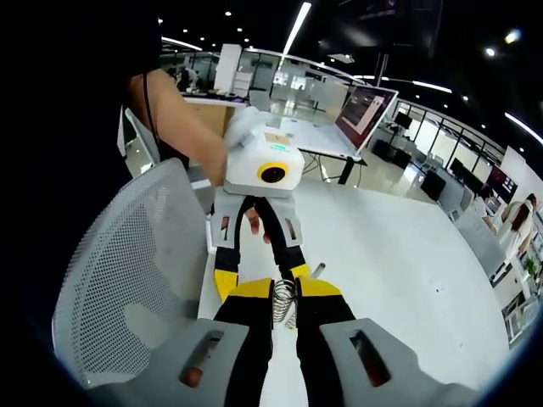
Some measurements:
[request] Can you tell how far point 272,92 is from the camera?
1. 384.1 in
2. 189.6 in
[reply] 2.
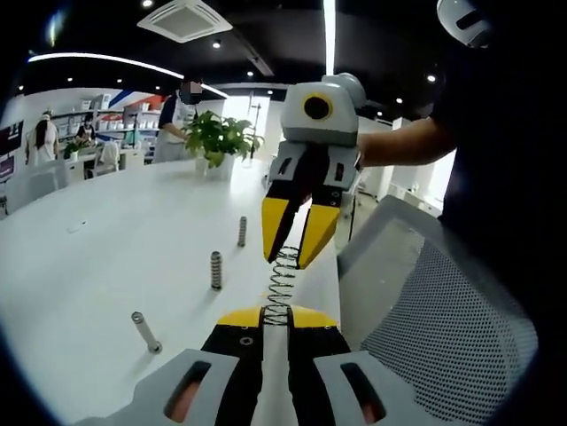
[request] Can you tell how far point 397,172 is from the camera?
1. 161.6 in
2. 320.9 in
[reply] 1.
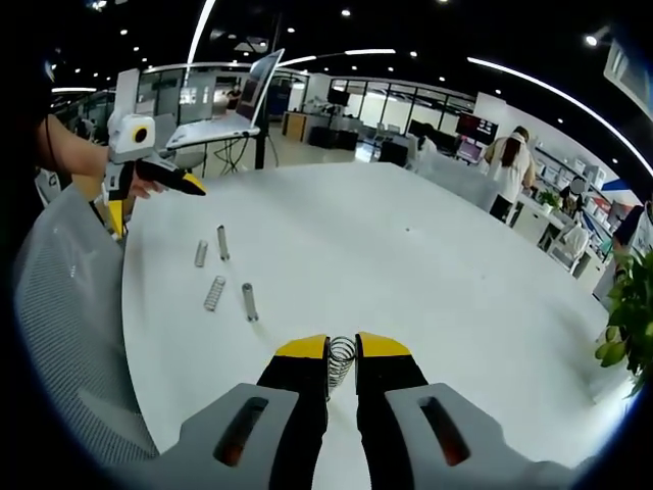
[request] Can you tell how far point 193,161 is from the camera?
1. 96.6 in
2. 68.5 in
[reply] 2.
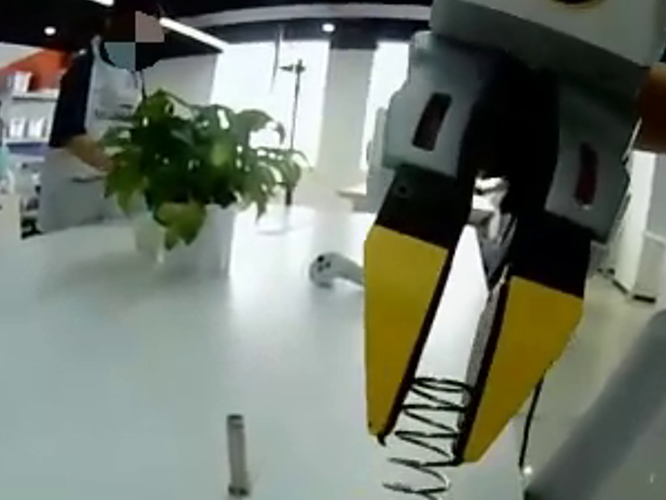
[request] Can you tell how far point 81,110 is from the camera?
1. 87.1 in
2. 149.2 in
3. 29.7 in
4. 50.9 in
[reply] 4.
